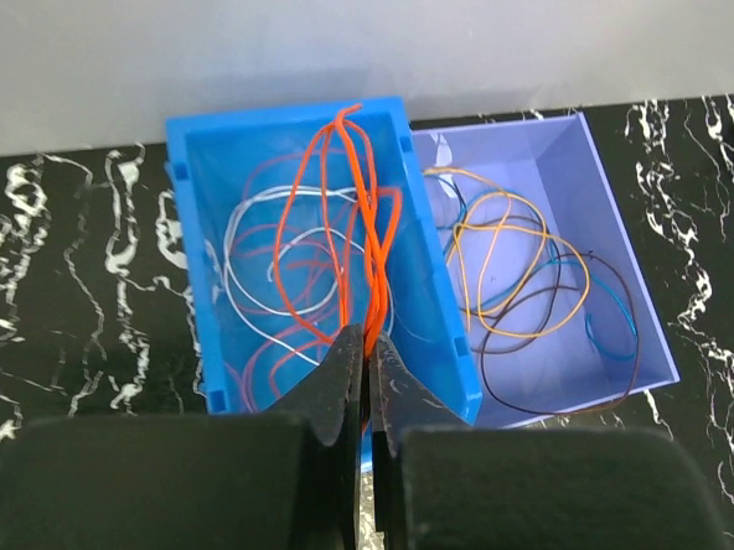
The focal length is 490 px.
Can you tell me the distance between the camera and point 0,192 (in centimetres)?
37.3

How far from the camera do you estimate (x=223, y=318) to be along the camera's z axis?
12.09 inches

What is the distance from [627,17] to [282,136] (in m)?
0.285

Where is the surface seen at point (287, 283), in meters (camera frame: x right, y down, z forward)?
(-0.063, 0.006, 0.385)

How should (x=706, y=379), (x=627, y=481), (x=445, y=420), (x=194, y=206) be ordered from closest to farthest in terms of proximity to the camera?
(x=627, y=481) → (x=445, y=420) → (x=194, y=206) → (x=706, y=379)

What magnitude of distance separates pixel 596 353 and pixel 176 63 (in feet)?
1.308

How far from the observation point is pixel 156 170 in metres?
0.398

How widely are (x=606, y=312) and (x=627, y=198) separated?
0.143 m

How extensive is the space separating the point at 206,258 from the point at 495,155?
274mm

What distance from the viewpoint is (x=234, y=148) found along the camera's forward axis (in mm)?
319

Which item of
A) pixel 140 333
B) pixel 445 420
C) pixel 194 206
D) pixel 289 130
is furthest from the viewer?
pixel 140 333

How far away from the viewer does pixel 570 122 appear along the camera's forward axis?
1.311ft

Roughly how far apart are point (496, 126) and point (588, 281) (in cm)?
14.5

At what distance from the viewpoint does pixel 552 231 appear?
439 millimetres

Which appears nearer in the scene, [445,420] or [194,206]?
[445,420]

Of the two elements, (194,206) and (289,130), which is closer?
(194,206)

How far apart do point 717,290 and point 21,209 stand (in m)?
0.617

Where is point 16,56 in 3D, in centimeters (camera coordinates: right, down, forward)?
(-20.8, -13.0, 28.9)

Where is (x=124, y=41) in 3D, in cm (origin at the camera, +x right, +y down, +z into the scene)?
(-14.7, -14.2, 29.4)

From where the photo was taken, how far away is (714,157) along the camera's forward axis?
0.505 meters

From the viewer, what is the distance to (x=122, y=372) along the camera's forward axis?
353mm

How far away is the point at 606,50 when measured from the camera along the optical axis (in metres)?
0.406

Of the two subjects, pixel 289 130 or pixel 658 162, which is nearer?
pixel 289 130
